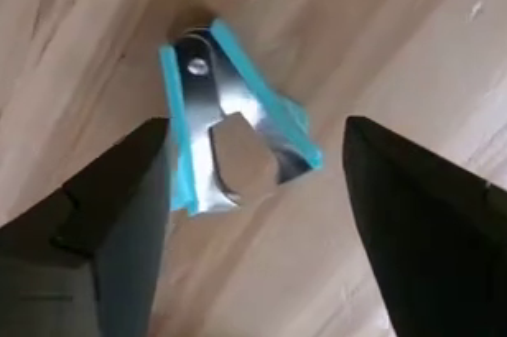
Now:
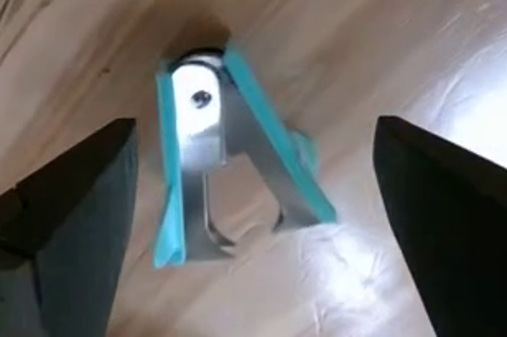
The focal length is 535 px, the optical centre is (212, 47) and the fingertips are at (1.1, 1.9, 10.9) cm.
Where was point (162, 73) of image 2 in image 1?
[164, 49]
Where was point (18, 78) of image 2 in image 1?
[56, 69]
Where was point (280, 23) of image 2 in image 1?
[255, 4]
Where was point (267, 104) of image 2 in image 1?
[257, 75]
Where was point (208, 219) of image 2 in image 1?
[216, 171]
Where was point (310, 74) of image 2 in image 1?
[289, 47]
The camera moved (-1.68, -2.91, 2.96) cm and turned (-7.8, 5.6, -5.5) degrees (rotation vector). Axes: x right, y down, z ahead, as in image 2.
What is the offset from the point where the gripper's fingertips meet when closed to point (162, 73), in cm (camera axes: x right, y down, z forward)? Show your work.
Match in image 1: (164, 49)
Lens distortion: small
With the camera's turn undone = (164, 49) rotated by (7.8, -5.6, 5.5) degrees = (114, -32)
Parallax in y = -32 - 73 = -105 px
Pixels from centre = -32 - 47 = -79 px
Depth = (focal length × move down - pixels from centre × move ahead) / parallax = (535 × (-2.91) - (-79) × 2.96) / (-105) = (-1556.85 - (-233.84)) / (-105) = -1323.01 / (-105) = 12.6 cm
Right of the camera = (x - centre x) × depth / focal length = (162 - 212) × 12.6 / 535 = -1.2 cm
Down from the camera = (y - centre y) × depth / focal length = (73 - 47) × 12.6 / 535 = 0.6 cm
From the fingertips = (right, down, depth) - fingertips = (-1.2, 0.6, 12.6) - (1.1, 1.9, 10.9) = (-2.3, -1.3, 1.7) cm
Between the fingers? no
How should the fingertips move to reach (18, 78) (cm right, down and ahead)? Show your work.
Match in image 1: (56, 69)
Lens distortion: small
With the camera's turn undone = (56, 69) rotated by (7.8, -5.6, 5.5) degrees = (-2, -23)
Parallax in y = -23 - 78 = -101 px
Pixels from centre = -23 - 47 = -70 px
Depth = (focal length × move down - pixels from centre × move ahead) / parallax = (535 × (-2.91) - (-70) × 2.96) / (-101) = (-1556.85 - (-207.2)) / (-101) = -1349.65 / (-101) = 13.4 cm
Right of the camera = (x - centre x) × depth / focal length = (18 - 212) × 13.4 / 535 = -4.9 cm
Down from the camera = (y - centre y) × depth / focal length = (78 - 47) × 13.4 / 535 = 0.8 cm
From the fingertips = (right, down, depth) - fingertips = (-4.9, 0.8, 13.4) - (1.1, 1.9, 10.9) = (-6.0, -1.1, 2.5) cm
Between the fingers? no
